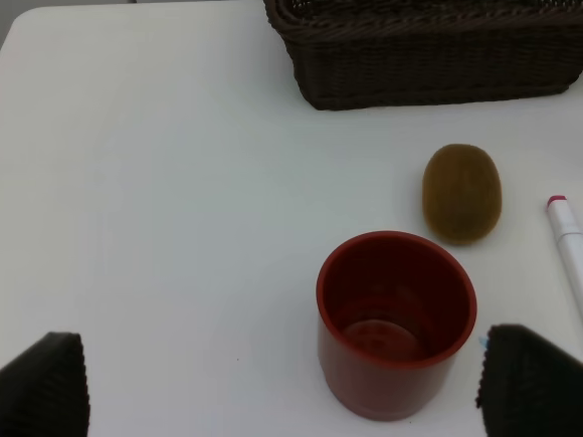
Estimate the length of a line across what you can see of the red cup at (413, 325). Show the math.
Actual size ≈ 7.8 cm
Opposite edges: (320, 325), (473, 325)
Size in the image = 473 - 320 = 153 px
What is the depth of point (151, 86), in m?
0.584
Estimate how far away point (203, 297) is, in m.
0.433
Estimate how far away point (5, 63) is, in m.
0.610
